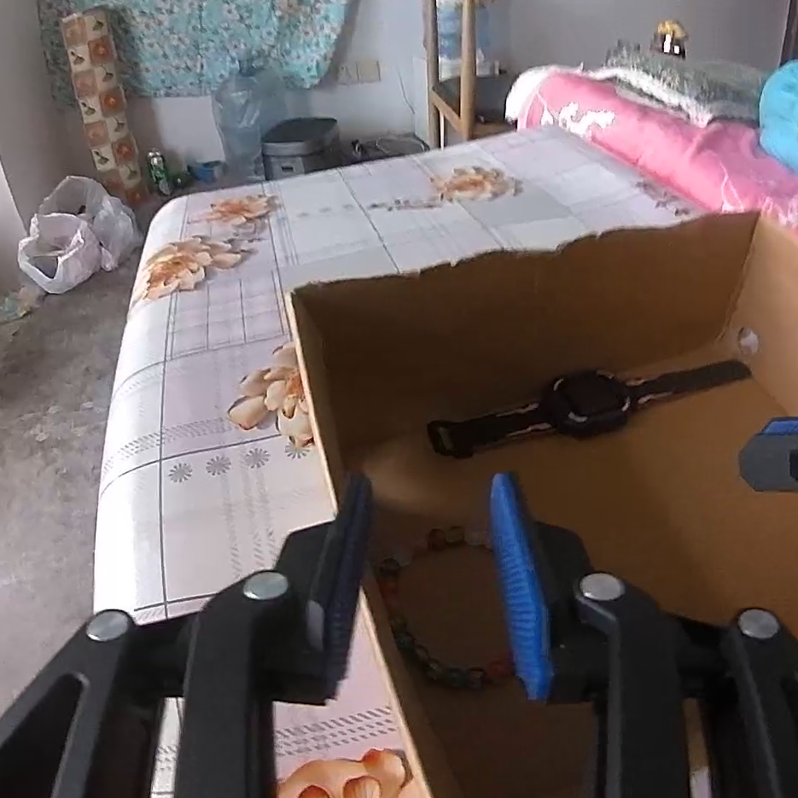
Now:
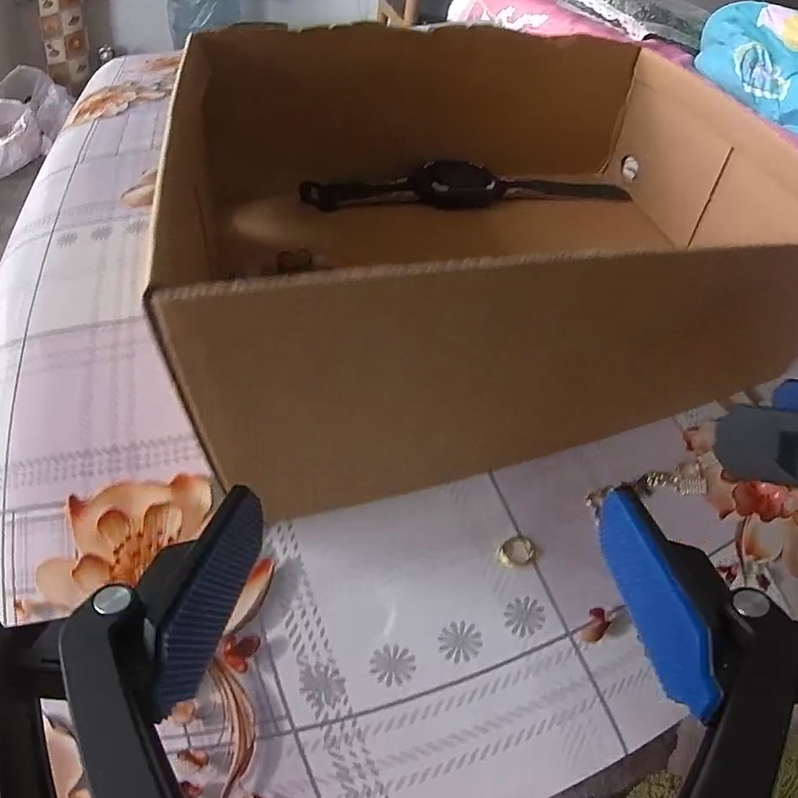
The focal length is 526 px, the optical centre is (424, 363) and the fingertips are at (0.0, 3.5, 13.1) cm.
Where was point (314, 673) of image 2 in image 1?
out of view
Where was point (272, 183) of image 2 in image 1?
[395, 415]
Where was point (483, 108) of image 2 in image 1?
[609, 312]
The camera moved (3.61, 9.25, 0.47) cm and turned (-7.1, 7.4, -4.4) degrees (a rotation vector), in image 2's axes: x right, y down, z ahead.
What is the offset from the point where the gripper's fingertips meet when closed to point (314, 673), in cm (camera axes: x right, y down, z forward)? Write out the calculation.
Same point in image 1: out of view, so can't triangulate
Estimated depth ≈ 14.3 cm
Right of the camera ≈ -3.5 cm
Down from the camera ≈ 9.8 cm
From the fingertips = (right, down, depth) - fingertips = (-3.5, 9.8, 14.3) - (0.0, 3.5, 13.1) = (-3.5, 6.3, 1.2) cm
Between the fingers? no
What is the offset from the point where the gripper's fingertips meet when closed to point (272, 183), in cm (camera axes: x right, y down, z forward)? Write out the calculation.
Same point in image 1: (395, 415)
Lens distortion: too large to triangulate
Estimated depth ≈ 29.5 cm
Right of the camera ≈ -9.2 cm
Down from the camera ≈ -10.9 cm
From the fingertips = (right, down, depth) - fingertips = (-9.2, -10.9, 29.5) - (0.0, 3.5, 13.1) = (-9.2, -14.4, 16.4) cm
Between the fingers? no
